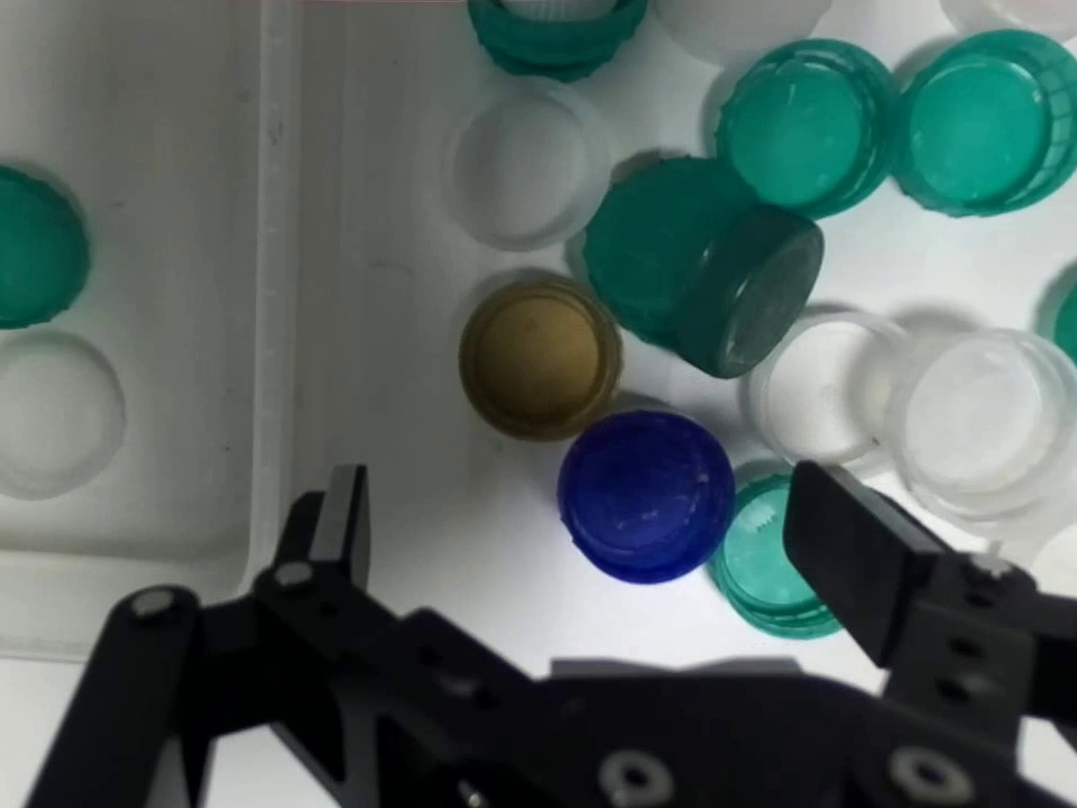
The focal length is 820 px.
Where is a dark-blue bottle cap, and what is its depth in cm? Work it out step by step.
Position in the image: (646, 496)
Endpoints: (584, 432), (709, 557)
Size in pixels = √((709 - 584)² + (557 - 432)²) = 177 px
Physical size ≈ 4.3 cm
Depth = focal length · physical size / size in pixels = 820 · 4.3 / 177 = 19.9 cm
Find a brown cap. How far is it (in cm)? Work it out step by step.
Position in the image: (541, 359)
Endpoints: (481, 300), (598, 418)
Size in pixels = √((598 - 481)² + (418 - 300)²) = 166 px
Physical size ≈ 4.2 cm
Depth = focal length · physical size / size in pixels = 820 · 4.2 / 166 = 20.7 cm
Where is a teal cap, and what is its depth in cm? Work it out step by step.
Position in the image: (766, 561)
Endpoints: (737, 491), (787, 639)
Size in pixels = √((787 - 737)² + (639 - 491)²) = 156 px
Physical size ≈ 4.1 cm
Depth = focal length · physical size / size in pixels = 820 · 4.1 / 156 = 21.6 cm
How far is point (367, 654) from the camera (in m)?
0.094
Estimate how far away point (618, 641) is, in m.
0.219
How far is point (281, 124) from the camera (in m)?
0.206
